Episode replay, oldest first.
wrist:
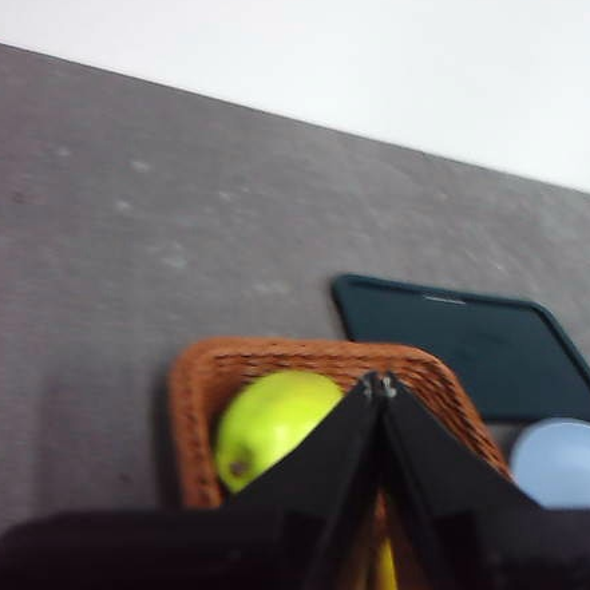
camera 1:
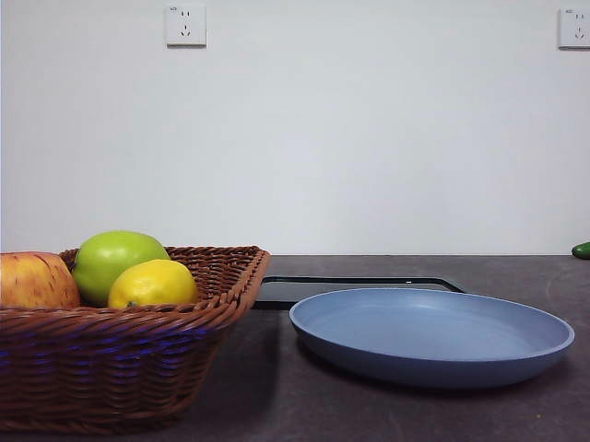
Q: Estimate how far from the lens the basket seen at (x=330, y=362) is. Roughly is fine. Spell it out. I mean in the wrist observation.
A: Sixteen inches
